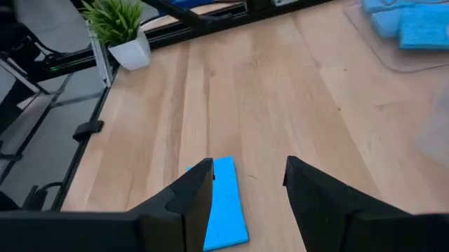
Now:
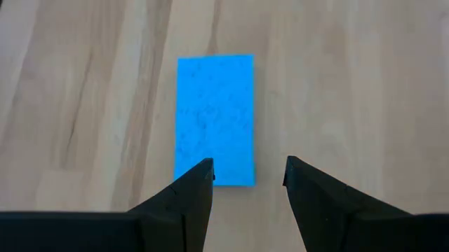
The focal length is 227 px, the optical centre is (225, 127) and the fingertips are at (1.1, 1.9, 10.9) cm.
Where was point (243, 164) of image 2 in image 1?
[237, 224]
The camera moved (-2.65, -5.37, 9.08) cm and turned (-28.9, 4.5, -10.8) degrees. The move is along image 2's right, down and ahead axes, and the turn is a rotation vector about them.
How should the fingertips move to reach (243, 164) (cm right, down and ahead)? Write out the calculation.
Match in image 1: (237, 224)
Lens distortion: small
Corrected for the turn = (237, 224) rotated by (28.9, -4.5, 10.8) degrees = (212, 104)
Shift in y = 104 - 164 = -60 px
Pixels from centre = 104 - 127 = -23 px
Depth = (focal length * move down - pixels from centre * move ahead) / shift = (227 * (-5.37) - (-23) * 9.08) / (-60) = (-1218.99 - (-208.84)) / (-60) = -1010.15 / (-60) = 16.8 cm
Right of the camera = (x - centre x) * depth / focal length = (243 - 225) * 16.8 / 227 = 1.3 cm
Down from the camera = (y - centre y) * depth / focal length = (164 - 127) * 16.8 / 227 = 2.7 cm
From the fingertips = (right, down, depth) - fingertips = (1.3, 2.7, 16.8) - (1.1, 1.9, 10.9) = (0.2, 0.8, 5.9) cm
Between the fingers? no
